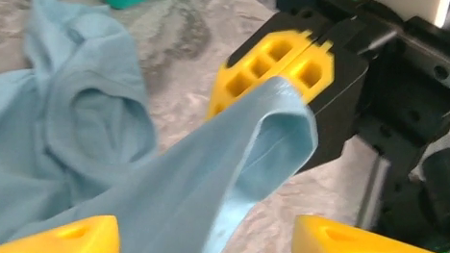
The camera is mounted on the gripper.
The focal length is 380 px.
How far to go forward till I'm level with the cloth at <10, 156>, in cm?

About 21.4 centimetres, forward only.

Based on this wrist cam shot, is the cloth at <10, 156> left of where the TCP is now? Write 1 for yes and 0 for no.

1

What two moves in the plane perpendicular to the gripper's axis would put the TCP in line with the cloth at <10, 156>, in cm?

Move 17.7 centimetres left and 12.6 centimetres down.

